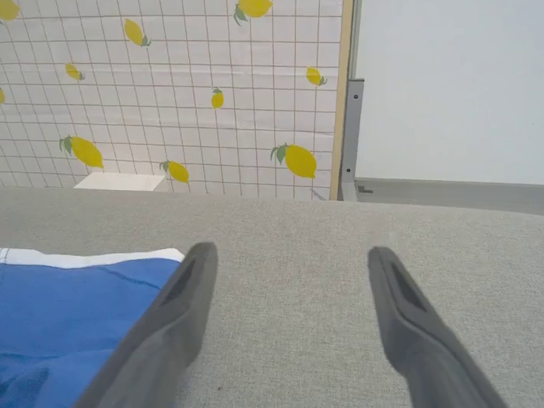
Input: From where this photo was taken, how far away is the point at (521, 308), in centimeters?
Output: Around 32.6 cm.
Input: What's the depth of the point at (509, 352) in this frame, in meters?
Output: I'd estimate 0.284 m.
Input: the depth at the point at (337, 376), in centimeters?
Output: Looks like 26.8 cm.
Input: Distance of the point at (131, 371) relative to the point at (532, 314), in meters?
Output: Around 0.360 m, point to point.
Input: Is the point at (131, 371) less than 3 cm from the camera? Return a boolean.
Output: False
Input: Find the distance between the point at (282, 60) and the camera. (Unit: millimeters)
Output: I'd say 885 mm.
